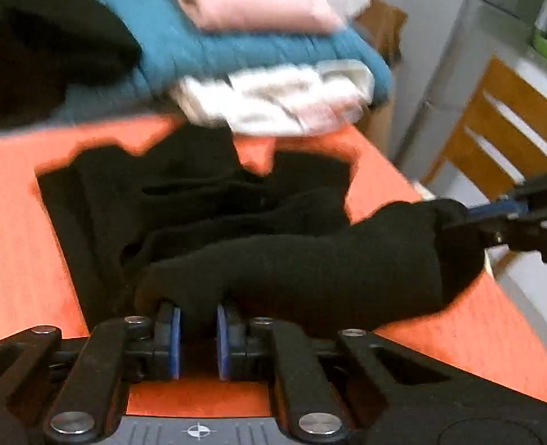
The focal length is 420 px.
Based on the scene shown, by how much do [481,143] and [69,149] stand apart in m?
1.071

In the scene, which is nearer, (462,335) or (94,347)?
(94,347)

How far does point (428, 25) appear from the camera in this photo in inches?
46.07

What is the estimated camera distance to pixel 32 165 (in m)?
0.378

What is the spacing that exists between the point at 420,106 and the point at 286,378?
1.359 m

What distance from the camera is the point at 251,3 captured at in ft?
1.472

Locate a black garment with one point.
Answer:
[248,235]

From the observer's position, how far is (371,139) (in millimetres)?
1041

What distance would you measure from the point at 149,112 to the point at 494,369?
1.645 feet

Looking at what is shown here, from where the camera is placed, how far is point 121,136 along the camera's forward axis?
45.3 centimetres

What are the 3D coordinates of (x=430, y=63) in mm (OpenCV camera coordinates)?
(519, -489, 1213)

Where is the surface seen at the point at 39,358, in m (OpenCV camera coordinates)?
(-0.046, 0.029, 0.073)

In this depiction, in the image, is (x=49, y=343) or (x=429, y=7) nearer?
(x=49, y=343)

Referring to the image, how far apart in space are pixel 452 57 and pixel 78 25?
114.8cm

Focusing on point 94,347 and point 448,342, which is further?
point 448,342

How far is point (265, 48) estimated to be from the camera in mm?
485

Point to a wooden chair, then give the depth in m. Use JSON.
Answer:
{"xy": [507, 129], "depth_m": 0.992}

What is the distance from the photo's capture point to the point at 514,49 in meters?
1.324

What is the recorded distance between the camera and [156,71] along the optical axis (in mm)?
440
